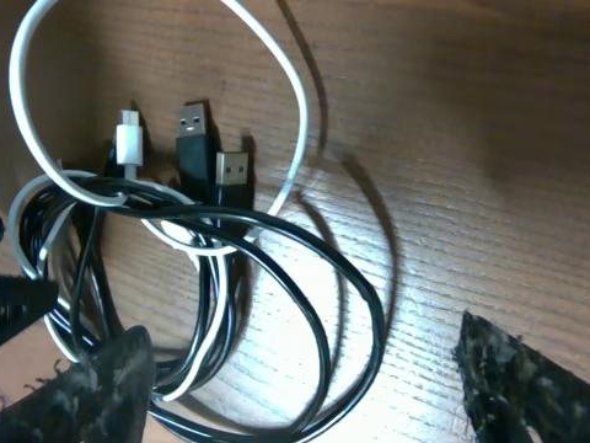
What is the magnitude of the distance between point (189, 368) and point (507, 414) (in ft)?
0.451

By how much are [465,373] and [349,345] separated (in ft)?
0.241

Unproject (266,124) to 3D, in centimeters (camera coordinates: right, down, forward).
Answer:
(-1.1, -3.8, 15.5)

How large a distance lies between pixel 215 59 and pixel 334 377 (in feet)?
0.453

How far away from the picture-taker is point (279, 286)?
16.8 cm

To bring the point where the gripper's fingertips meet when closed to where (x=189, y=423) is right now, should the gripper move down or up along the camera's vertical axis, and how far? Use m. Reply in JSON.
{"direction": "down", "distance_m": 0.061}

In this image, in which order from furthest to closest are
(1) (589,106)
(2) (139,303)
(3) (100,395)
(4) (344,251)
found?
1. (2) (139,303)
2. (4) (344,251)
3. (1) (589,106)
4. (3) (100,395)

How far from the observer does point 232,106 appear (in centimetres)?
15.8

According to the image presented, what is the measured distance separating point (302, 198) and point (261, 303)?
0.050m

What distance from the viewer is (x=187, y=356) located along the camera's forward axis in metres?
0.177

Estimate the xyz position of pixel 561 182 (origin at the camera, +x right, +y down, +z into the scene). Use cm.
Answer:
(8.5, -1.2, 12.6)

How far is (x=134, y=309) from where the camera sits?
7.79 inches

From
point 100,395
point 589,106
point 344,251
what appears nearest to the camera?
point 100,395

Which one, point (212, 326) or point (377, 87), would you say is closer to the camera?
point (377, 87)

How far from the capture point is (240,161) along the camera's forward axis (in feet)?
0.518

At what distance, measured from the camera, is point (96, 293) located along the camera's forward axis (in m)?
0.199

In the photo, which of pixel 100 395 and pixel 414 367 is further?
pixel 414 367

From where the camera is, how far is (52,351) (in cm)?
22.6

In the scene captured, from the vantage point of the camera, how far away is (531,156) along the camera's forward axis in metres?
0.127

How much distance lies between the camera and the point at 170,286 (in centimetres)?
18.7

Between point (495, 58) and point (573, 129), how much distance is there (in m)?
0.032

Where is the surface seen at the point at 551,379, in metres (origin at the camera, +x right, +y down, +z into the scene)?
(0.045, 0.028, 0.070)

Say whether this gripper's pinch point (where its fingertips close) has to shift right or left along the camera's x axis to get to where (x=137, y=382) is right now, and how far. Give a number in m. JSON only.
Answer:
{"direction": "left", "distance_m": 0.034}

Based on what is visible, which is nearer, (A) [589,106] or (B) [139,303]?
(A) [589,106]

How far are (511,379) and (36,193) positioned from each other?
199mm

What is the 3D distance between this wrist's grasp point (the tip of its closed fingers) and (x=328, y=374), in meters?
0.073

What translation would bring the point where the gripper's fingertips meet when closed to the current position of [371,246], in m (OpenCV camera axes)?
(0.029, -0.025, 0.056)
